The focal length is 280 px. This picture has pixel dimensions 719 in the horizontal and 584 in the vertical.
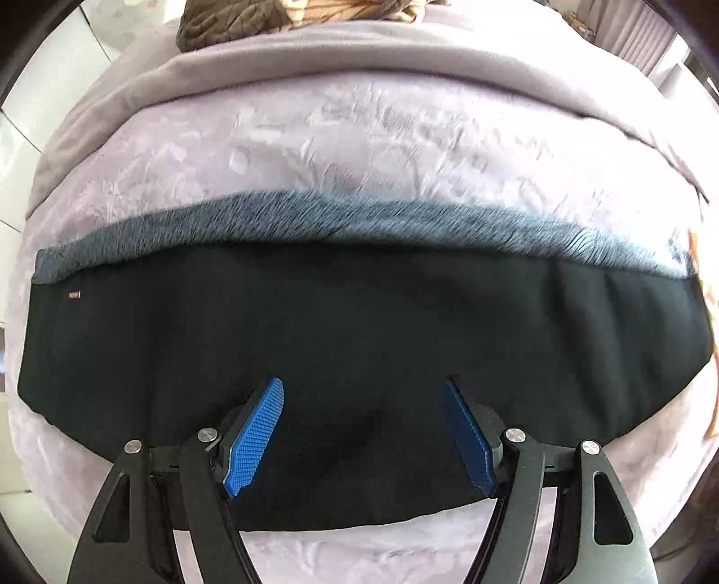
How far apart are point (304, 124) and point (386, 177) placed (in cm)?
9.4

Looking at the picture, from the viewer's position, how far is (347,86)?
212 mm

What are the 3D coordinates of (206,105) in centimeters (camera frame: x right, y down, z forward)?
(-17.3, -22.4, 21.4)

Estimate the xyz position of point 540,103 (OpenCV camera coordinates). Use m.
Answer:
(0.213, -0.238, 0.208)

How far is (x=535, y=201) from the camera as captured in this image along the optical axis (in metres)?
0.200

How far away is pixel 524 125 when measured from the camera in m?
0.202

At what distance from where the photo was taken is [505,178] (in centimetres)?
20.0

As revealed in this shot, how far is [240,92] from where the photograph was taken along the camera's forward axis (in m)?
0.218

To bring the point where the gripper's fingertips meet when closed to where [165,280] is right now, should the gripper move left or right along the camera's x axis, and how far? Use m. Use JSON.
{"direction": "left", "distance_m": 0.143}

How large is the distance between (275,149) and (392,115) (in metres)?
0.107

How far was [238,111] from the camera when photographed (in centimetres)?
21.1

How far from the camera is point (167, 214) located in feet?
0.544

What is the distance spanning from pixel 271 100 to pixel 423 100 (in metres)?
0.151

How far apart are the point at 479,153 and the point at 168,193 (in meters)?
0.278

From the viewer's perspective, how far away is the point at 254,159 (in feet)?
0.649

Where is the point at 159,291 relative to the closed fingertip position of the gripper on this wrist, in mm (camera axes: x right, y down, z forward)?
(-147, -44, 33)

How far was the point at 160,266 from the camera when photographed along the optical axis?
171 millimetres

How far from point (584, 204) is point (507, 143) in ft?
0.343

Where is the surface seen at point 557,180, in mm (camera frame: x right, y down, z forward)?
(195, -123, 202)

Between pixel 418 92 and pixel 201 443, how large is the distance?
307 mm

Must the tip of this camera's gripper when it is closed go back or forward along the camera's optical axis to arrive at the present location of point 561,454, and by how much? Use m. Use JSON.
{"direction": "back", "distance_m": 0.064}

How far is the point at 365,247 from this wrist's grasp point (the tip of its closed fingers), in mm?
87
